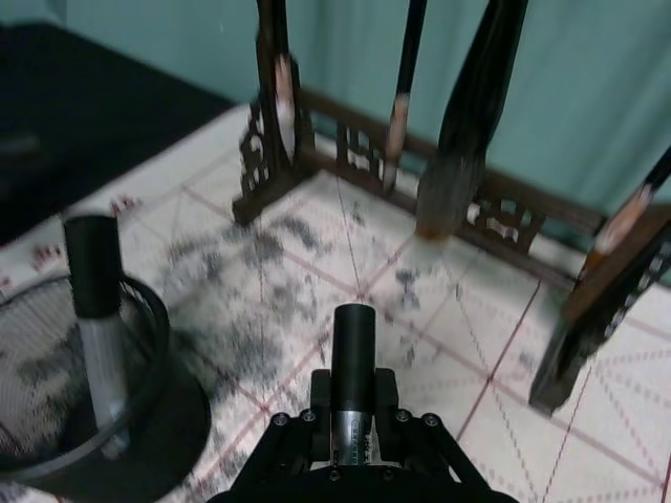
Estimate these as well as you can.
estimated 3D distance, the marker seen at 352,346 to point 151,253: 22.0 cm
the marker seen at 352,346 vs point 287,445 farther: The marker seen at 352,346
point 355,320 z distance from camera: 16.6 cm
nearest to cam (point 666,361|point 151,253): Point 666,361
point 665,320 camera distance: 28.1 cm
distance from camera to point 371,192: 28.7 cm
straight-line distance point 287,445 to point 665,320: 28.5 cm
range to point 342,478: 10.8 cm
